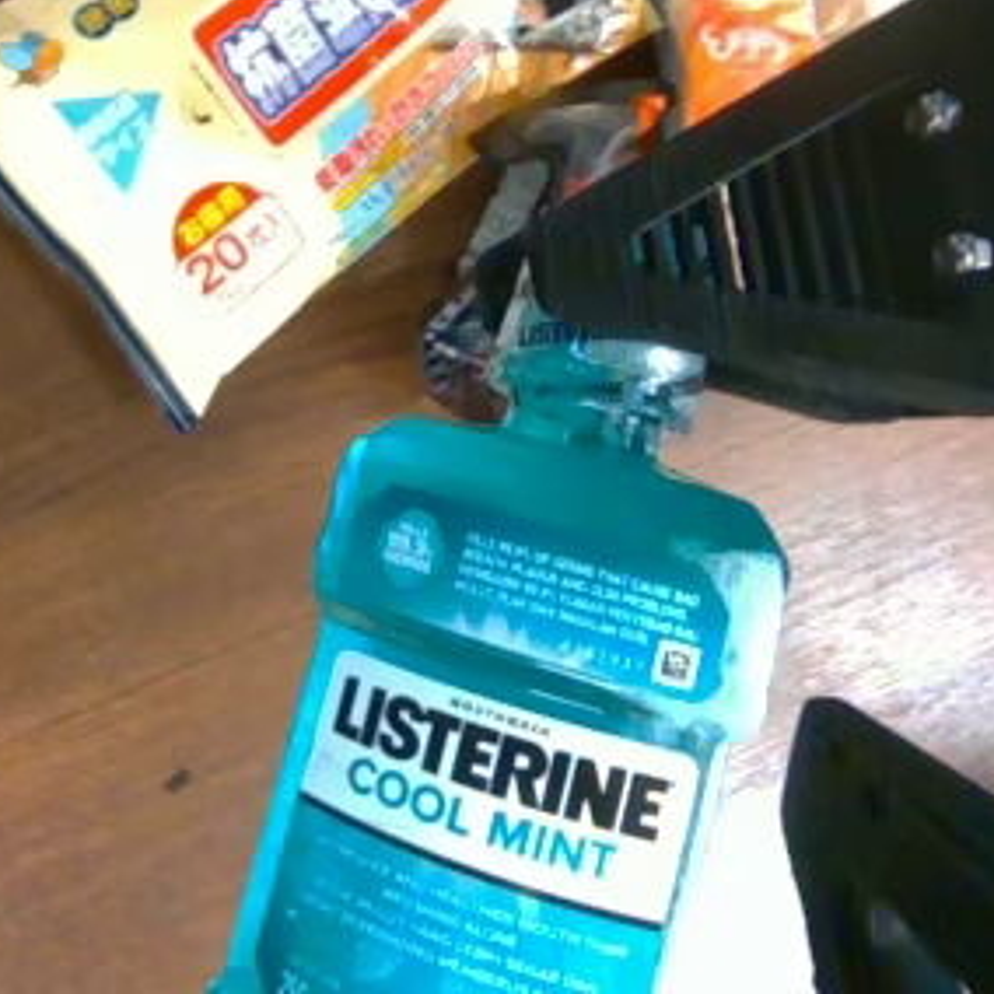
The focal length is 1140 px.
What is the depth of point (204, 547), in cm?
35.5
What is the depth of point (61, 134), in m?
0.324
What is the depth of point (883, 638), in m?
0.418
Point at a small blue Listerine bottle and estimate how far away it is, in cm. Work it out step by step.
Pixel: (544, 579)
Opposite edges: (324, 632), (750, 732)
Size in the image = sqrt((750 - 324)^2 + (732 - 632)^2) = 438 px
Real size: about 5.8 cm
Depth = focal length * real size / size in the image = 1140 * 5.8 / 438 = 15.1 cm
